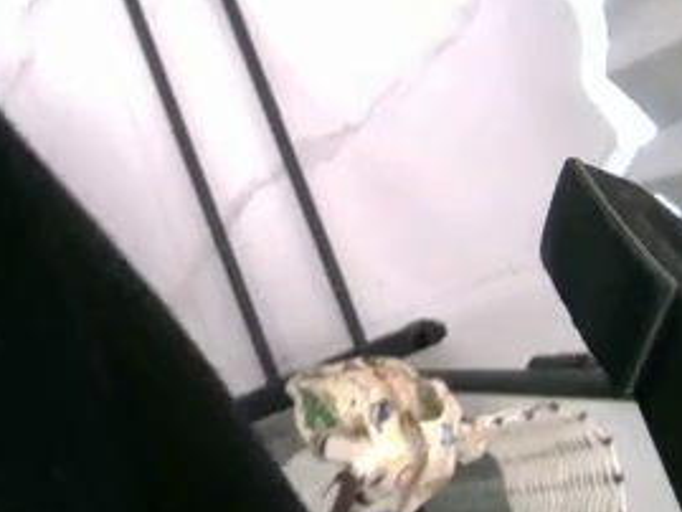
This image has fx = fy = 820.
Measured from the camera, the spot at x=102, y=128 is 40.7 in away.
From the viewpoint of this photo, the spot at x=110, y=54 is 41.2 in away.
Relative to the camera, the spot at x=528, y=262 sits at a depth of 52.0 in.
The spot at x=376, y=386 sits 26.7 in from the camera.
Seen from the camera, the spot at x=330, y=277 lies at a depth of 45.7 in.
